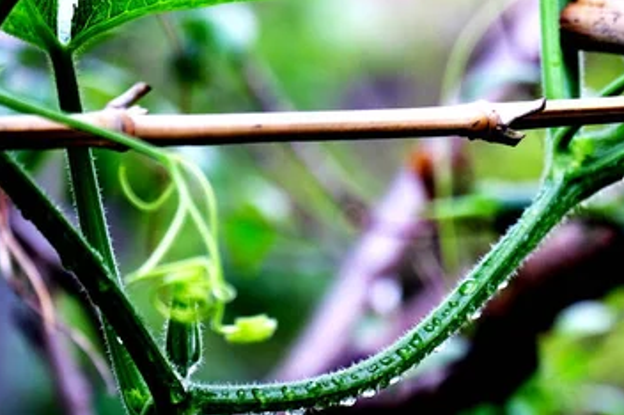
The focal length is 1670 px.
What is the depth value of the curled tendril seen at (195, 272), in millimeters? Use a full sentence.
The range from the camera to the curled tendril seen at (195, 272) is 556 mm.

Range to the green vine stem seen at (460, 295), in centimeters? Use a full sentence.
The green vine stem seen at (460, 295) lies at roughly 56.4 cm from the camera.

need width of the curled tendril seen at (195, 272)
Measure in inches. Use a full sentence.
The physical width of the curled tendril seen at (195, 272) comes out to 1.3 in.

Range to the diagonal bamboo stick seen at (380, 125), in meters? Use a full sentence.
The range from the camera to the diagonal bamboo stick seen at (380, 125) is 0.511 m.

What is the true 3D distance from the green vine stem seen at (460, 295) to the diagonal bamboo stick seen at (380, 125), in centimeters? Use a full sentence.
The estimated distance from the diagonal bamboo stick seen at (380, 125) to the green vine stem seen at (460, 295) is 7.9 cm.

